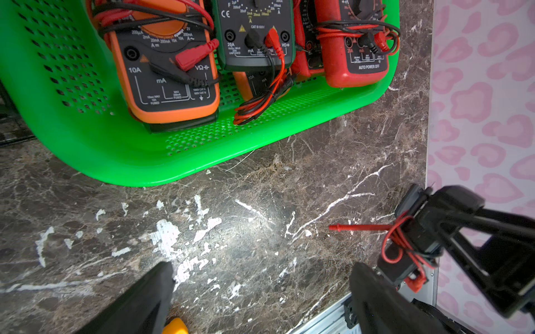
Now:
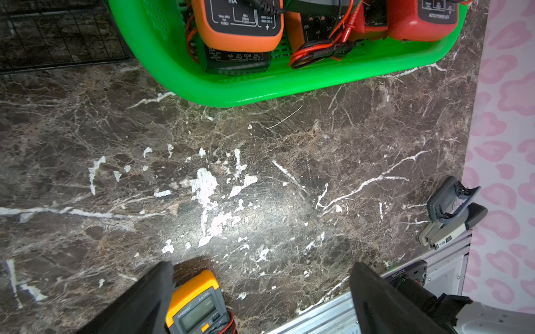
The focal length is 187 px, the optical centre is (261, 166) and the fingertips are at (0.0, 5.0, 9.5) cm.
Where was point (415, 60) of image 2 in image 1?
[358, 102]
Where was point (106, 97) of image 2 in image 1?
[49, 168]
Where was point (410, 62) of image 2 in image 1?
[354, 105]
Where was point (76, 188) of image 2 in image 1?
[23, 264]
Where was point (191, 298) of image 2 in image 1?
out of view
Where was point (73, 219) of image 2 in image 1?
[22, 295]
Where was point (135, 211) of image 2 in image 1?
[92, 274]
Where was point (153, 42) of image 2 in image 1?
[76, 138]
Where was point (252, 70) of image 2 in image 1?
[201, 124]
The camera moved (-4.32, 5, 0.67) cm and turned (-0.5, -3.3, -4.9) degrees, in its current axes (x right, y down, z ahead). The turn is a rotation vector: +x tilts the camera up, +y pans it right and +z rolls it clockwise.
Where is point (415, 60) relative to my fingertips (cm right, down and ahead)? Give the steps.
Match in image 1: (358, 102)
Lens distortion: small
Corrected for the turn = (358, 102) rotated by (0.5, 3.3, 4.9) degrees = (378, 107)
Shift in y = 107 - 60 = 47 px
Pixels from centre = 107 - 166 = -59 px
Depth = (focal length × move down - pixels from centre × move ahead) / shift = (187 × 5 - (-59) × 0.67) / 47 = (935 - (-39.53)) / 47 = 974.53 / 47 = 20.7 cm
Right of the camera ≈ 17.1 cm
Down from the camera ≈ -11.0 cm
Offset = (right, down, depth) - fingertips = (17.1, -11.0, 20.7) - (0.0, 5.0, 9.5) = (17.1, -16.0, 11.2) cm
If I closed now, would that point be between the fingertips? no
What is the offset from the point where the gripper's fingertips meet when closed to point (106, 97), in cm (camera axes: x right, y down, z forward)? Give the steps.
Match in image 1: (49, 168)
Lens distortion: small, but non-square pixels can throw off triangulation
Depth ≈ 19.6 cm
Right of the camera ≈ -16.2 cm
Down from the camera ≈ -6.8 cm
Offset = (right, down, depth) - fingertips = (-16.2, -6.8, 19.6) - (0.0, 5.0, 9.5) = (-16.2, -11.8, 10.1) cm
If I closed now, would that point be between the fingertips? no
